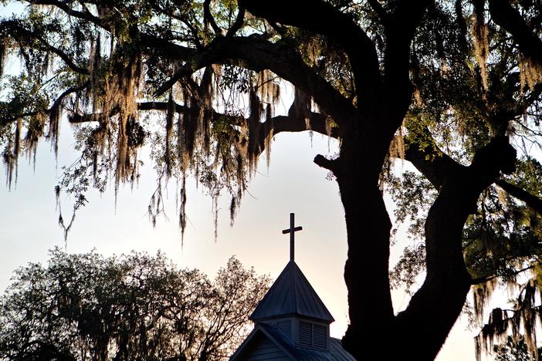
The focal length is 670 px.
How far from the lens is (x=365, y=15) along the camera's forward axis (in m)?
11.8

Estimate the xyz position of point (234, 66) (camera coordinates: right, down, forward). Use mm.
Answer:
(-610, -1894, 11102)

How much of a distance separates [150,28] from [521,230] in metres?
11.1

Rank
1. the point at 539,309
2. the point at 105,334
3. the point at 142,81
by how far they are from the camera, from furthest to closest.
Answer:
the point at 105,334 > the point at 539,309 > the point at 142,81

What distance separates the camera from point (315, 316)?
22047 millimetres

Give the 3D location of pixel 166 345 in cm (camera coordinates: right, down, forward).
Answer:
(-488, 769, 3112)

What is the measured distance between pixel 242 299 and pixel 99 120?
23.0 metres

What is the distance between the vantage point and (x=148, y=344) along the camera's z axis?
98.3 feet

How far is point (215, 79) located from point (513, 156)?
5.52m

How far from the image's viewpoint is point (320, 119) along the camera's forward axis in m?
13.4

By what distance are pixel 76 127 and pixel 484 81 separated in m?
8.70

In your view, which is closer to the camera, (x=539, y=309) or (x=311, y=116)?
(x=311, y=116)

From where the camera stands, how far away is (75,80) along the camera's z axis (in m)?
14.8

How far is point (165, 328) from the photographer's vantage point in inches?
1256

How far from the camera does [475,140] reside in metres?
14.7

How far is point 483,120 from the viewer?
12.2 meters

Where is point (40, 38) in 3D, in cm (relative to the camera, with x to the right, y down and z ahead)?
(-474, -293, 1372)

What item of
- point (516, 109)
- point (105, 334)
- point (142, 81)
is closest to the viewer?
point (142, 81)

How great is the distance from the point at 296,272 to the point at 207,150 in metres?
11.5

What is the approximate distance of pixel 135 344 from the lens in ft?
95.7

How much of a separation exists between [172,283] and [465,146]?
21.2 m

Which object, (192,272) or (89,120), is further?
(192,272)

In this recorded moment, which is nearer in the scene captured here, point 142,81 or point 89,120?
point 142,81
